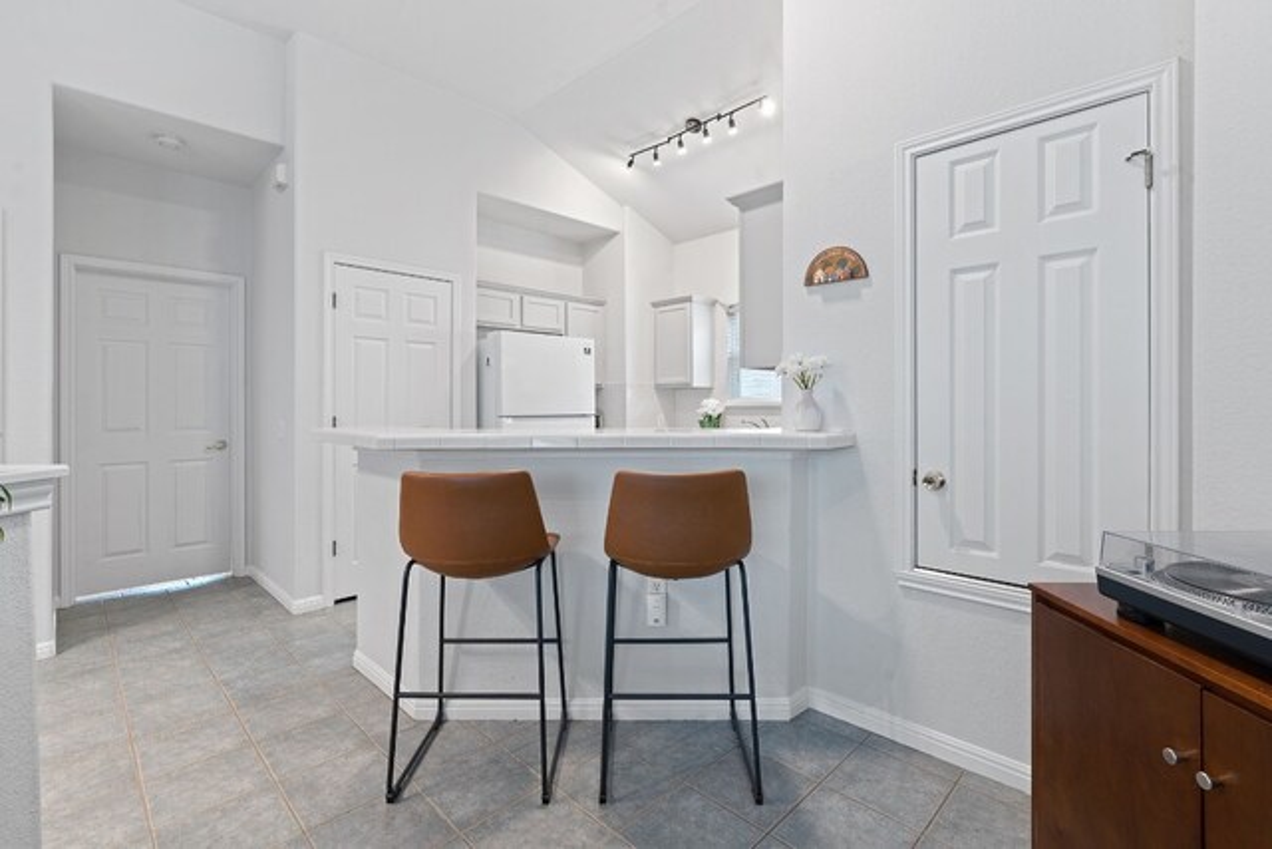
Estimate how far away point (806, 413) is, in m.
2.297
